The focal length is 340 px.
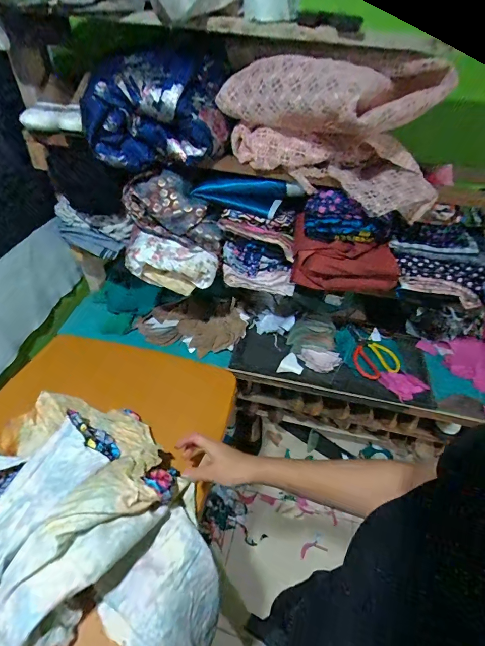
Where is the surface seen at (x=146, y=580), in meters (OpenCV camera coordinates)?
(-0.134, 0.362, 0.480)

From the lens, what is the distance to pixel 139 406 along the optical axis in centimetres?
76.2

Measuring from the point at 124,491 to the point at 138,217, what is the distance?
0.549 meters

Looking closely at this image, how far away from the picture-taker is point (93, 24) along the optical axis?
611 millimetres

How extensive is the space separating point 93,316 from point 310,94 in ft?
2.771

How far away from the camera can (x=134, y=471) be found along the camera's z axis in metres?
0.522

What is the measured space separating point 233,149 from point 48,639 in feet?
2.716

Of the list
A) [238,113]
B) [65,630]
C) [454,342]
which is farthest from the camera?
[454,342]

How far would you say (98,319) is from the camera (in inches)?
42.01

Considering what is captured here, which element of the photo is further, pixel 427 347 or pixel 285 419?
pixel 285 419

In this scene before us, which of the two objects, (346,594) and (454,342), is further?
(454,342)

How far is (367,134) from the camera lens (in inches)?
22.93

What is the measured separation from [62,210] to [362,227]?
729 mm

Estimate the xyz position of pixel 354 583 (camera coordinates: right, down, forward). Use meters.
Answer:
(0.196, 0.456, 0.599)

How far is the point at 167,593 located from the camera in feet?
1.563

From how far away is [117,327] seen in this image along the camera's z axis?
1.054 meters

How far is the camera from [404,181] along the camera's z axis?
64.3 cm

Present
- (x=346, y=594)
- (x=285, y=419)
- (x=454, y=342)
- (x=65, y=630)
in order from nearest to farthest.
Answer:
(x=65, y=630), (x=346, y=594), (x=454, y=342), (x=285, y=419)

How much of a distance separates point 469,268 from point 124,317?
0.925m

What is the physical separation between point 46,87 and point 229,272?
0.550 metres

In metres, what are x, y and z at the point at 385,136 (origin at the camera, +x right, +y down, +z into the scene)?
(0.252, -0.329, 0.602)

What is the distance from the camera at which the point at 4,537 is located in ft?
1.497
